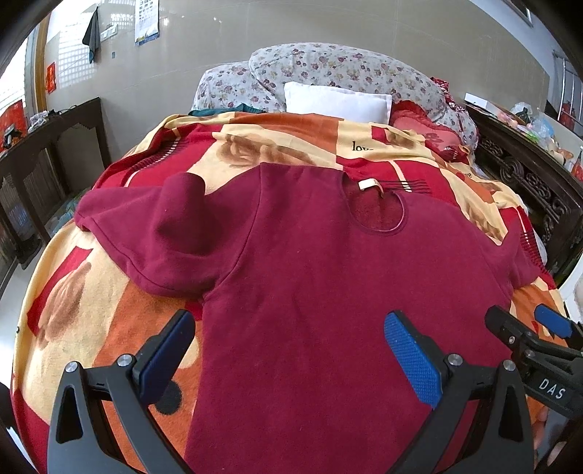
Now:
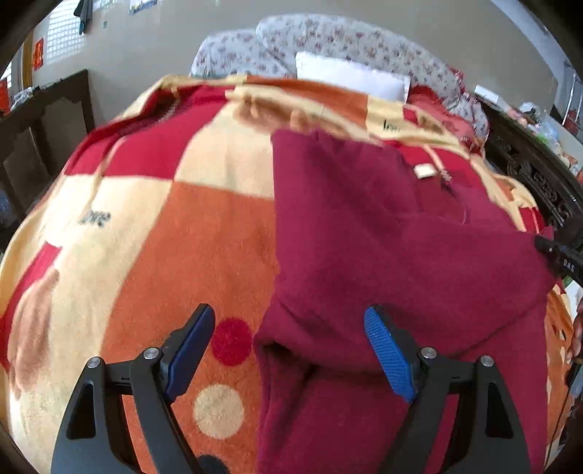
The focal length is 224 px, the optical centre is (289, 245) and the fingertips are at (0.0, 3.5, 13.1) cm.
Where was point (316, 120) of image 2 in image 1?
[280, 152]
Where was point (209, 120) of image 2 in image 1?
[198, 158]
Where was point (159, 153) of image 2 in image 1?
[162, 184]
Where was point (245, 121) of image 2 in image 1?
[225, 158]
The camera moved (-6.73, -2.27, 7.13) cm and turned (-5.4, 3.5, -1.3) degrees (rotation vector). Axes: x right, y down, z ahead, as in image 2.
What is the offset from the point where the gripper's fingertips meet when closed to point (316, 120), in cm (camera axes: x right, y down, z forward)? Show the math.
In image 1: (280, 152)
Lens distortion: too large to triangulate
Depth by eye ≈ 26.8 cm
Right of the camera ≈ 3.5 cm
Down from the camera ≈ -16.9 cm
From the fingertips = (right, down, depth) − fingertips = (3.5, -16.9, 26.8) − (0.0, 3.5, 13.1) = (3.5, -20.4, 13.7) cm
Would closing now pinch that exact spot? no
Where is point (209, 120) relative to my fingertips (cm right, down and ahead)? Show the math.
In image 1: (198, 158)
Lens distortion: too large to triangulate
Depth by eye ≈ 23.3 cm
Right of the camera ≈ -9.9 cm
Down from the camera ≈ -15.4 cm
From the fingertips = (right, down, depth) − fingertips = (-9.9, -15.4, 23.3) − (0.0, 3.5, 13.1) = (-9.9, -18.9, 10.2) cm
Would closing now pinch that exact spot? no
